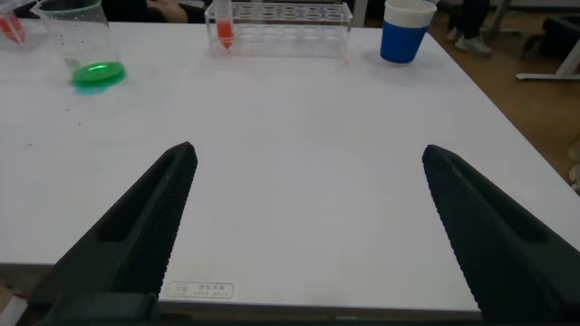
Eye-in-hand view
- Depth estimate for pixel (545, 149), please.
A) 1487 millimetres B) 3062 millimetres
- A) 1487 millimetres
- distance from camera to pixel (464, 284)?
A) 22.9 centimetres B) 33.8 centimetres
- A) 22.9 centimetres
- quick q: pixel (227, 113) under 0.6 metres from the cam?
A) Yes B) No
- A) Yes
